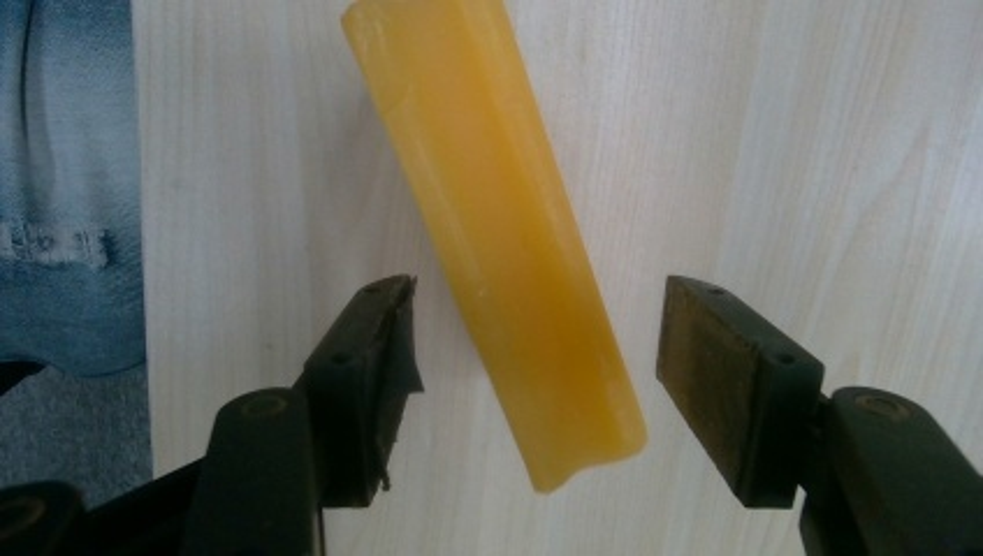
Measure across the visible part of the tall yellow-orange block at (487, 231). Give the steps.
Real size ≈ 3.0 cm
Endpoints: (439, 251), (566, 199)
Apparent size = √((566 - 439)² + (251 - 199)²) = 137 px
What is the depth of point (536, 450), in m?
0.119
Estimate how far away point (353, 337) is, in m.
0.078
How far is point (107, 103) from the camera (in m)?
0.184
